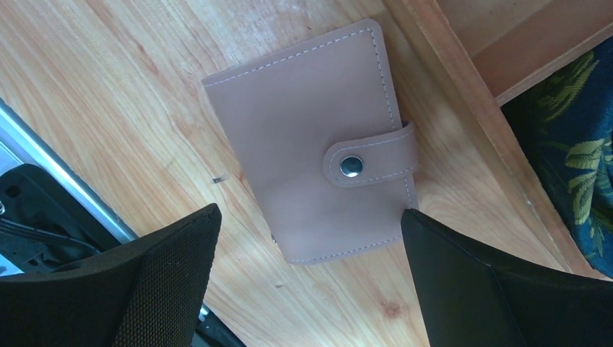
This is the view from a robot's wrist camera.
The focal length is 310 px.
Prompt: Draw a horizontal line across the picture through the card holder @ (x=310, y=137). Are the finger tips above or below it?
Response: Below

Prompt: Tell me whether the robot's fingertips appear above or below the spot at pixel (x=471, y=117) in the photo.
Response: Below

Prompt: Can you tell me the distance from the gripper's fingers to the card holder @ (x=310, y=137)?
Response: Roughly 39 millimeters

